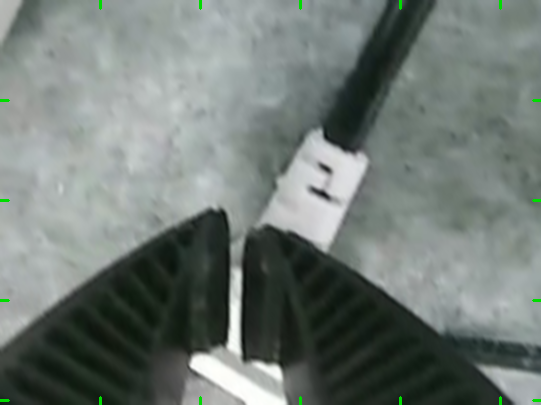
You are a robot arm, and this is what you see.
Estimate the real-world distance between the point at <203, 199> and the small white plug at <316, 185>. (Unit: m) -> 0.016 m.
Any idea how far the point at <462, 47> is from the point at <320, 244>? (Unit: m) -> 0.036 m.
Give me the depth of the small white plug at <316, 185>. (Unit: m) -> 0.124 m.
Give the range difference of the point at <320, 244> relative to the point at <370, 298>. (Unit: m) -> 0.021 m.
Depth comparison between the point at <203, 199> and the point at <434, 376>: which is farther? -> The point at <203, 199>.
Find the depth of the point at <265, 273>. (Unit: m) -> 0.115 m.
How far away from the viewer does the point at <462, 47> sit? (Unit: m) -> 0.112 m.
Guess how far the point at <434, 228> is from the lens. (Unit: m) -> 0.128 m.
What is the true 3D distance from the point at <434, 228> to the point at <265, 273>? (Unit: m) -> 0.028 m.
